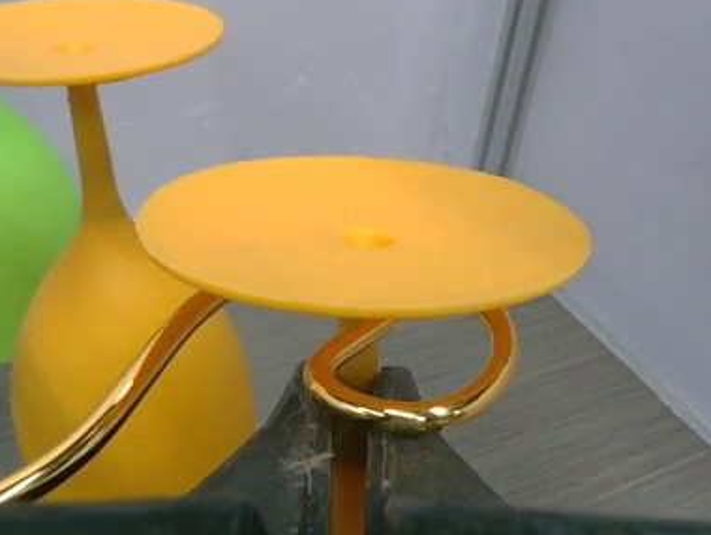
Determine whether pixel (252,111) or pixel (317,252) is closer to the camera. Pixel (317,252)
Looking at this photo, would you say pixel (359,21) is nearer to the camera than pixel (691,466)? No
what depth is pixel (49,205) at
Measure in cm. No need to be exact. About 30 cm
